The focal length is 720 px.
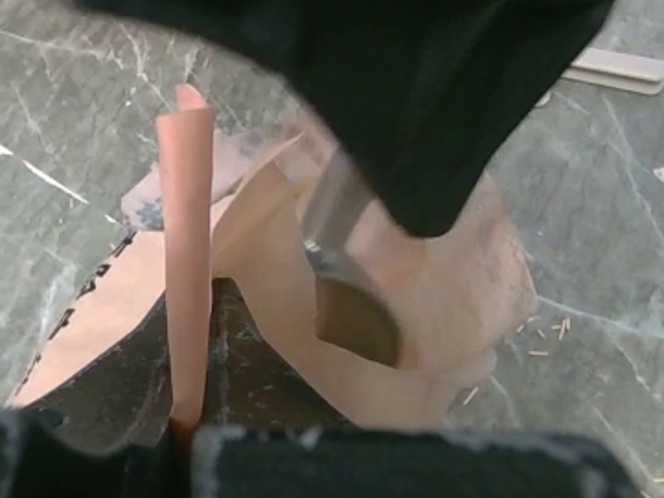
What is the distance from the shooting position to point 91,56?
0.469 meters

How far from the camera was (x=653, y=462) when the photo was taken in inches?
12.59

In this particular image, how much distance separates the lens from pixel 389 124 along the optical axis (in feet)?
0.520

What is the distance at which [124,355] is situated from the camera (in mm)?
97

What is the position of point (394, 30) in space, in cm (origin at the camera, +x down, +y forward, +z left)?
(-4.2, 14.0, -1.2)

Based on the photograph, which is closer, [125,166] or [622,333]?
[622,333]

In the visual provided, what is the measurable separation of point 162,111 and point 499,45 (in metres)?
0.323

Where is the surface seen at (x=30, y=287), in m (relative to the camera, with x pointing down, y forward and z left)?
(0.022, 0.392, 0.170)

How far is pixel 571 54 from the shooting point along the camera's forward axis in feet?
0.490

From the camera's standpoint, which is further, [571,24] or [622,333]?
[622,333]

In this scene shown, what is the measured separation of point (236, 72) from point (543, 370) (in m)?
0.249

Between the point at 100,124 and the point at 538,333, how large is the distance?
28.3 cm

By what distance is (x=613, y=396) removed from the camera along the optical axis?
333 mm

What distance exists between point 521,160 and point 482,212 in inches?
7.35

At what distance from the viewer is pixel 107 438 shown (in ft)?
0.225

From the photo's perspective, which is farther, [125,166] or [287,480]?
[125,166]

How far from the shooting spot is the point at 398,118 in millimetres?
158

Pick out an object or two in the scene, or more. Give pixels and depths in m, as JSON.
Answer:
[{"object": "tan-orange bag", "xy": [435, 302], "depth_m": 0.203}]
